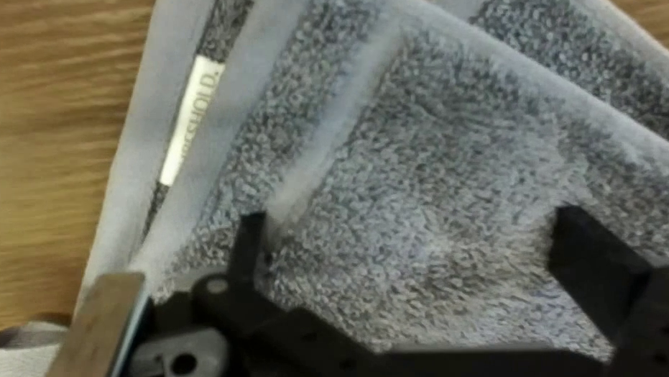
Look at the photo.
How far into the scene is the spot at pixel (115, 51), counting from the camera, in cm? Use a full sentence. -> From the viewpoint of this photo, the spot at pixel (115, 51) is 15.3 cm away.
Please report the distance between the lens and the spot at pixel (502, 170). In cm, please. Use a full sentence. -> In camera coordinates, the spot at pixel (502, 170) has a depth of 15.8 cm.
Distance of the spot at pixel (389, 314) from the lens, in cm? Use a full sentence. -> From the viewpoint of this photo, the spot at pixel (389, 314) is 17.2 cm away.
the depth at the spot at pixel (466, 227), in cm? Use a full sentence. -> As far as I can tell, the spot at pixel (466, 227) is 16.3 cm from the camera.
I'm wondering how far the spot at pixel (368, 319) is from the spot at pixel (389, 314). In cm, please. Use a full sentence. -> The estimated distance from the spot at pixel (368, 319) to the spot at pixel (389, 314) is 0.7 cm.
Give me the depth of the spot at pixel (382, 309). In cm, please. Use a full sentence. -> The spot at pixel (382, 309) lies at roughly 17.1 cm from the camera.
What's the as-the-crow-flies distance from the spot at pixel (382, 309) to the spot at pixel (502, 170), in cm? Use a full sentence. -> The estimated distance from the spot at pixel (502, 170) to the spot at pixel (382, 309) is 5.8 cm.
